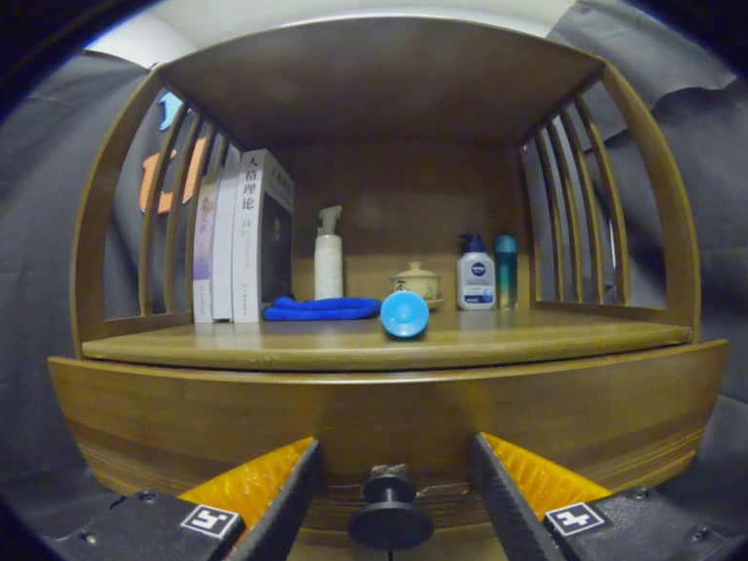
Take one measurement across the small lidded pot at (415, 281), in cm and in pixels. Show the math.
Actual span ≈ 7.3 cm
Edge pixels: (400, 272), (443, 295)
Span in the image = sqrt((443 - 400)^2 + (295 - 272)^2) = 49 px
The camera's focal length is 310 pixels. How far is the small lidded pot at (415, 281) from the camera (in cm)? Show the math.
Distance = focal length * actual span / span in the image = 310 * 7.3 / 49 = 46.2 cm
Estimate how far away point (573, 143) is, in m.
0.301
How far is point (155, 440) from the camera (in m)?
0.142
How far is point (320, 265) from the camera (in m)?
0.456
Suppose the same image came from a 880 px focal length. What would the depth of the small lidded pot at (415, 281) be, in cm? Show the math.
Distance = focal length * actual span / span in the image = 880 * 7.3 / 49 = 131.1 cm
